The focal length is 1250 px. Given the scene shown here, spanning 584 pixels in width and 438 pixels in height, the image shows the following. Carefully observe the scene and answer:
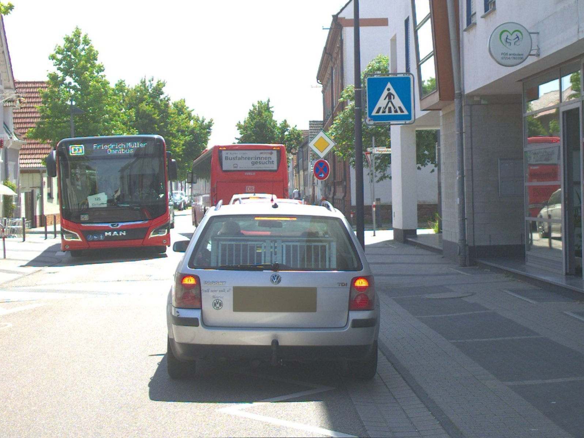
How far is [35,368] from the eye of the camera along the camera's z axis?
11.2m

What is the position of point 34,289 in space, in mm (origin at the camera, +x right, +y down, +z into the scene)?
(-4297, 1162, 20860)

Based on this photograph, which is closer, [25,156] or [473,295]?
[473,295]

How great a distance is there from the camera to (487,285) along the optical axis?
18538 millimetres

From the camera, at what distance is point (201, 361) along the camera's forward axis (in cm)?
959

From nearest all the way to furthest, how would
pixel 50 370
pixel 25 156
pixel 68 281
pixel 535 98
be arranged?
pixel 50 370
pixel 535 98
pixel 68 281
pixel 25 156

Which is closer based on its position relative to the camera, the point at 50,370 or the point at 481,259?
the point at 50,370

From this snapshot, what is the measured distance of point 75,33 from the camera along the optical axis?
2264 inches

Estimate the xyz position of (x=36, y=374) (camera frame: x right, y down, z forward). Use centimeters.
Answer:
(-219, 133, 1075)

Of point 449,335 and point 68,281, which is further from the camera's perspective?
point 68,281

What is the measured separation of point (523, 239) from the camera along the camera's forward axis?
23287 mm

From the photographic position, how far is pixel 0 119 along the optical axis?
50.7 metres

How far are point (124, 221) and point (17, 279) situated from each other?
5830mm

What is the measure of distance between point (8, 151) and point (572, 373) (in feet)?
146

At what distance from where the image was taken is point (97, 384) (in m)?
10.1

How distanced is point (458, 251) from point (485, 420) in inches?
699

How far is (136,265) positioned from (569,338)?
15186 millimetres

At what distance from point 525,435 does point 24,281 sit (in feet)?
54.3

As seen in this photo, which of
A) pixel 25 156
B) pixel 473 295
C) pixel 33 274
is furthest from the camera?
pixel 25 156

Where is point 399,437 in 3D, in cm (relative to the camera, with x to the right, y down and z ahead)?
(69, 139, 805)

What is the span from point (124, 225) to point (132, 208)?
434mm

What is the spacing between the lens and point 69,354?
12093mm

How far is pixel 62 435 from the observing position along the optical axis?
8.07 metres
